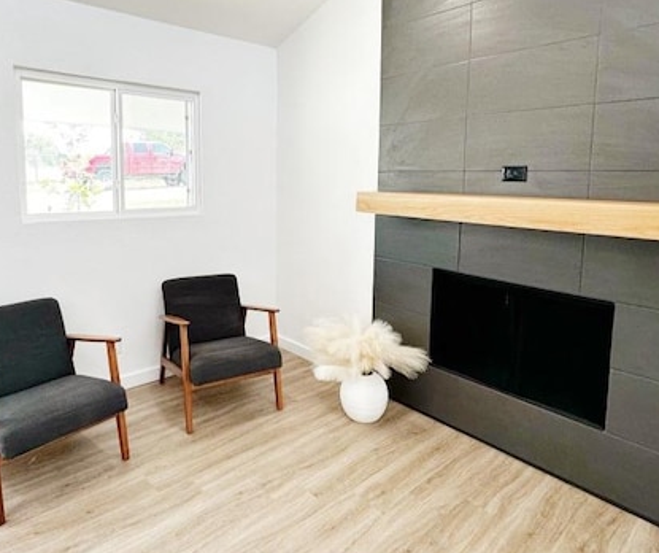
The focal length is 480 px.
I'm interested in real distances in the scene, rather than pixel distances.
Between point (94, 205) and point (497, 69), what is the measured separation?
8.98ft

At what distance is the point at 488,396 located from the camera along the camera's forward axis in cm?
281

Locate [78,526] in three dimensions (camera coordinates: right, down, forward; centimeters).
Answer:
(-108, 106, 225)

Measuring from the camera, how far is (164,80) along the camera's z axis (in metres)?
3.31

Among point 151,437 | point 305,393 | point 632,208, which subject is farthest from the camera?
point 305,393

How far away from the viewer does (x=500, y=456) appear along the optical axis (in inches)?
109

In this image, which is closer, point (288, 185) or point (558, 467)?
point (558, 467)

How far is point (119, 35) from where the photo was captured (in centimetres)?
306

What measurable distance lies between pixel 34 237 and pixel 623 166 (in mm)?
3289

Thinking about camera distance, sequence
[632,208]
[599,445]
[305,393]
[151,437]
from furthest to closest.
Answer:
[305,393] > [151,437] > [599,445] > [632,208]

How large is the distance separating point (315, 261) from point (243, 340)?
0.91 m

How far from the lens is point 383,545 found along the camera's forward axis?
2.14 meters

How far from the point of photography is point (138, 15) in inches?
121

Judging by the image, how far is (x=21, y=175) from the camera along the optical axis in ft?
9.51

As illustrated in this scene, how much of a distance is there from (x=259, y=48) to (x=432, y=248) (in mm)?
2256

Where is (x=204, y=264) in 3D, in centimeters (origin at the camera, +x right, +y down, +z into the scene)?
(-99, -12, 384)

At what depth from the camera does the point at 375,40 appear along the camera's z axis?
10.2 feet

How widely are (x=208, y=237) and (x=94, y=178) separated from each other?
3.04ft

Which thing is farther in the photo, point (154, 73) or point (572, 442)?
point (154, 73)

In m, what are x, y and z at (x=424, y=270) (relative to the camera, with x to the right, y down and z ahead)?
(0.61, -0.05, 3.03)

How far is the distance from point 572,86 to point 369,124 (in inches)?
54.6

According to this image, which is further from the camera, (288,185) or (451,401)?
(288,185)

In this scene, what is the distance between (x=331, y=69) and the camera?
3.44 metres
